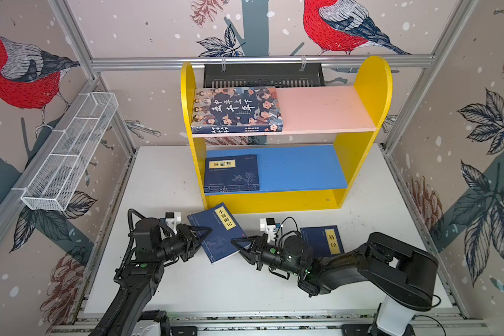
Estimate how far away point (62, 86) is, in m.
0.830
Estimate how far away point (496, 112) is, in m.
0.709
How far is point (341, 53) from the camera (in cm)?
95.1
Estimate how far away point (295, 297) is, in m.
0.826
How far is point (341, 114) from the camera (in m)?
0.754
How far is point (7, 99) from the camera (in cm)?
64.8
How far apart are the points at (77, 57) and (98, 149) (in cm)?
35.0
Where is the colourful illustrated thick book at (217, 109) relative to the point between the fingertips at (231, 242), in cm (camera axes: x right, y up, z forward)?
-3.5, 37.0, -5.8
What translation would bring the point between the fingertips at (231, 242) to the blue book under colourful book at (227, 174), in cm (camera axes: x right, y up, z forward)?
-2.2, 19.6, 14.8
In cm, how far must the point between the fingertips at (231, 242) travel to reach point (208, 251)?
7.0
